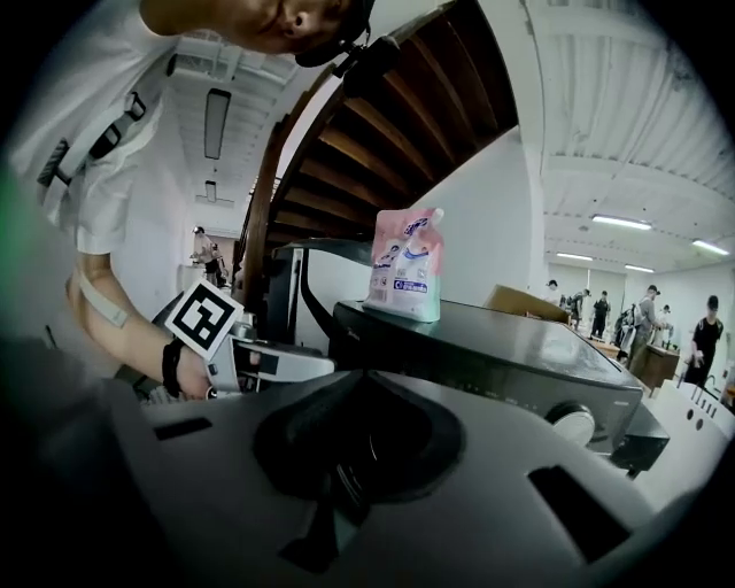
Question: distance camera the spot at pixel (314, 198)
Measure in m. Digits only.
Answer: 1.377

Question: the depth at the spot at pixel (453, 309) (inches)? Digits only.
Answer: 20.7

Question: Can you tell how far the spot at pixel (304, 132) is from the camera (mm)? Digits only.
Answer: 989

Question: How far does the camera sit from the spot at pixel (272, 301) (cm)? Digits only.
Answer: 90.4

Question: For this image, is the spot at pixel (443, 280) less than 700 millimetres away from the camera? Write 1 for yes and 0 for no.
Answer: 0

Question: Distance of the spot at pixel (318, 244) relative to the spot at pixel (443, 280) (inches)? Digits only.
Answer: 50.2

